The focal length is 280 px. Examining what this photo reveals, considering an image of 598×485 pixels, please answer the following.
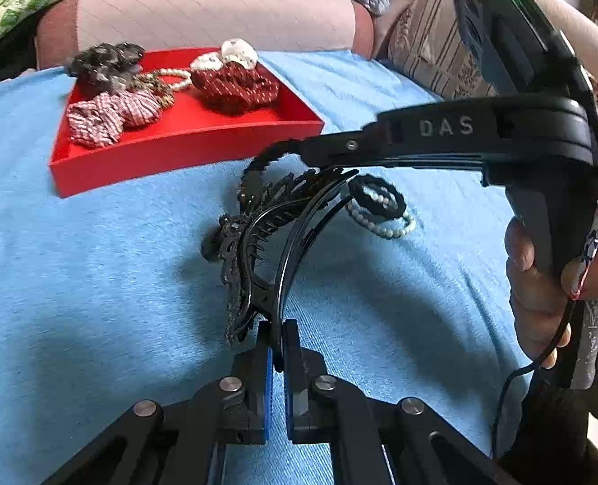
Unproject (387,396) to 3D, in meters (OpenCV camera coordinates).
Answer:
(0.053, 0.088, 0.137)

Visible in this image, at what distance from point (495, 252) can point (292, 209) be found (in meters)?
0.27

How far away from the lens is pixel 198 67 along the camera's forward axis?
286 mm

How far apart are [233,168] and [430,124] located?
172mm

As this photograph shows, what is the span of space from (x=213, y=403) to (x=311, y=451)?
0.08 m

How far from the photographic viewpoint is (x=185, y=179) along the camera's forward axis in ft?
0.65

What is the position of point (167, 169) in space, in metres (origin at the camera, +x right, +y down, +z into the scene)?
(-0.103, -0.059, 0.196)

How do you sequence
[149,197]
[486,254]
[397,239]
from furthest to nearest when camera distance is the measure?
[486,254], [397,239], [149,197]

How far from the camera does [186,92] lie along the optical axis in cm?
27.6

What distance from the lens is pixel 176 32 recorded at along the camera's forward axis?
14.67 inches

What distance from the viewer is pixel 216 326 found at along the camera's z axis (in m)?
0.14

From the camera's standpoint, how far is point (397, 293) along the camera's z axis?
0.19 metres

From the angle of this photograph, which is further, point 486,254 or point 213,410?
point 486,254

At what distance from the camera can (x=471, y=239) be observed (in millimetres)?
257

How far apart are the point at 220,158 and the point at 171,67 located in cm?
23.0

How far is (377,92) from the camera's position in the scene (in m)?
0.44

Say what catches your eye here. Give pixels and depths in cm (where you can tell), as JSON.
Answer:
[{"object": "red tray", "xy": [186, 146], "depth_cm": 18.9}, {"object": "band", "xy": [269, 156]}, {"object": "blue cloth", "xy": [33, 271]}, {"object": "black toothed hair clip", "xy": [275, 230]}]

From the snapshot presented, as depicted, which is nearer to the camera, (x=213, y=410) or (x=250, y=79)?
(x=213, y=410)
